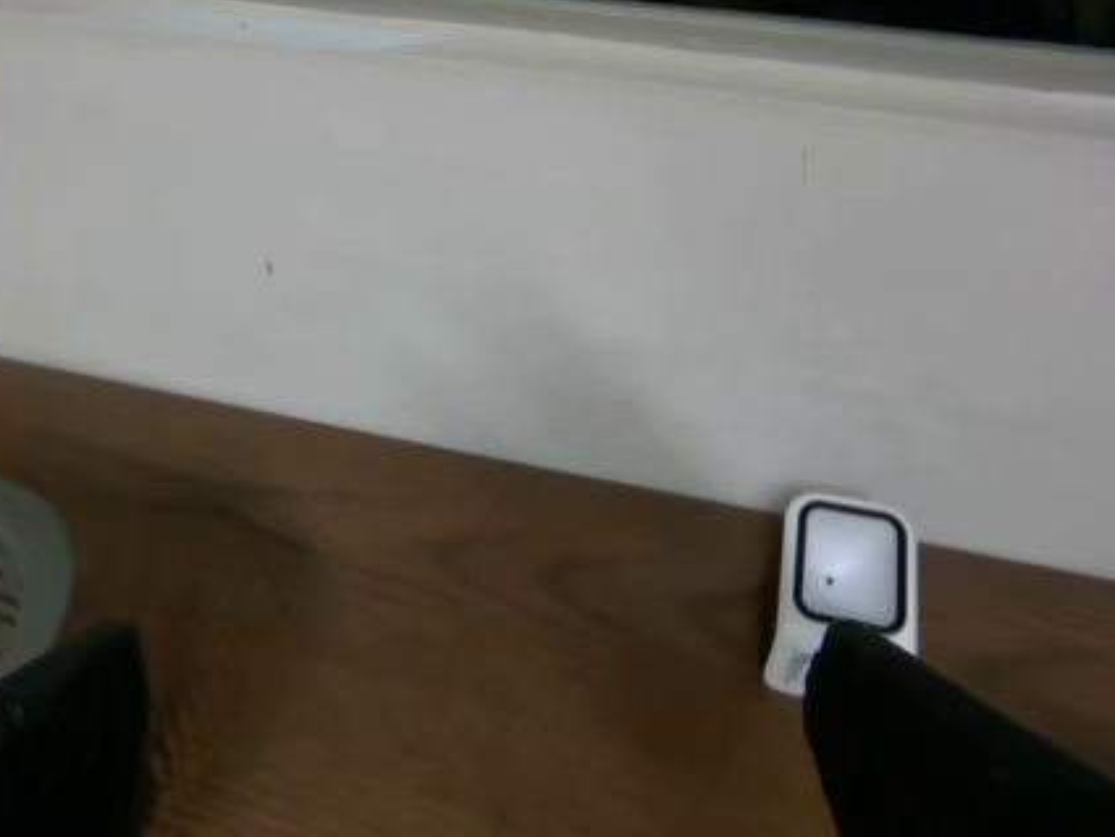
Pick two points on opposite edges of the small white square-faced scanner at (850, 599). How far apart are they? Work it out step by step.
Actual span ≈ 8.6 cm
Edges: (780, 590), (915, 608)
Span in pixels = √((915 − 780)² + (608 − 590)²) = 136 px
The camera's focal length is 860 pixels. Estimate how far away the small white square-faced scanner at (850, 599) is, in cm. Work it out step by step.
Distance from the camera = focal length × actual span / span in pixels = 860 × 8.6 / 136 = 54.4 cm
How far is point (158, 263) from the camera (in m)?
0.688
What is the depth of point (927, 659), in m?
0.615
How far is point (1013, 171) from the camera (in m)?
0.466
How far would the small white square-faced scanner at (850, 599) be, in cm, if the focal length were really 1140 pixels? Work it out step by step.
Distance from the camera = focal length × actual span / span in pixels = 1140 × 8.6 / 136 = 72.1 cm
